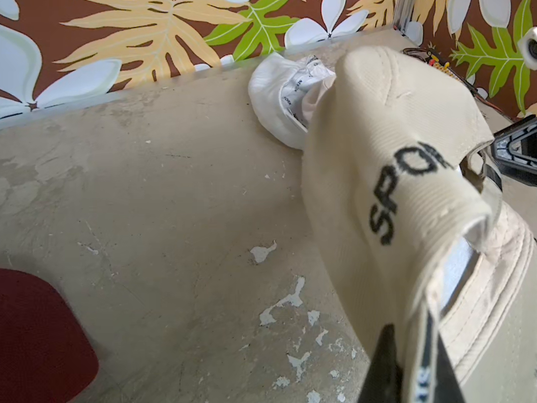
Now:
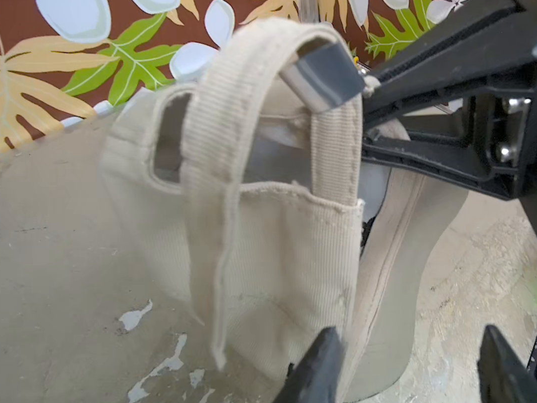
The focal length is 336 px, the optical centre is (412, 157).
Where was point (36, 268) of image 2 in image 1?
[183, 191]
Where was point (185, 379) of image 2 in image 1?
[304, 316]
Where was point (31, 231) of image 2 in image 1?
[178, 157]
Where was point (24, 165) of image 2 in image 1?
[170, 98]
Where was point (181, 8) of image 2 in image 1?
out of view
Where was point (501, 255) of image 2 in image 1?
out of view
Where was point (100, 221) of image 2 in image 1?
[232, 163]
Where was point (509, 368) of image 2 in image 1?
on the gripper
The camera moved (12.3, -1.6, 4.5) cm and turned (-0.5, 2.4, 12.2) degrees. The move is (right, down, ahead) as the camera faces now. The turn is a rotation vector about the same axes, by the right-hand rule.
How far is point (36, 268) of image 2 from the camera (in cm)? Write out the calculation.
Match in image 1: (183, 191)
Lens distortion: small, but non-square pixels can throw off triangulation
Depth by eye ≈ 37.4 cm
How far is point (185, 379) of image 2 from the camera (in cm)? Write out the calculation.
Match in image 1: (304, 316)
Lens distortion: small, but non-square pixels can throw off triangulation
Depth by eye ≈ 32.8 cm
